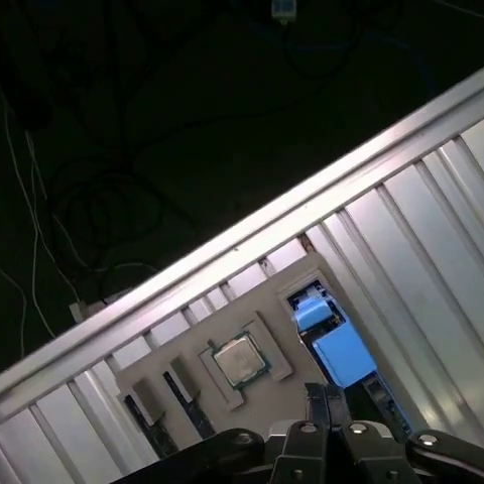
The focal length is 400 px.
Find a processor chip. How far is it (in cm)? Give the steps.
Location: (238, 358)
Edges: (229, 343), (250, 378)
Size in the image = sqrt((250 - 229)**2 + (378 - 343)**2) = 41 px
Actual size ~ 3.4 cm
Distance from the camera = focal length * actual size / size in the image = 400 * 3.4 / 41 = 33.2 cm
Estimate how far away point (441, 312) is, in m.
0.35
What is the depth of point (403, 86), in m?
1.20
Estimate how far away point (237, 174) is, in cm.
120.0
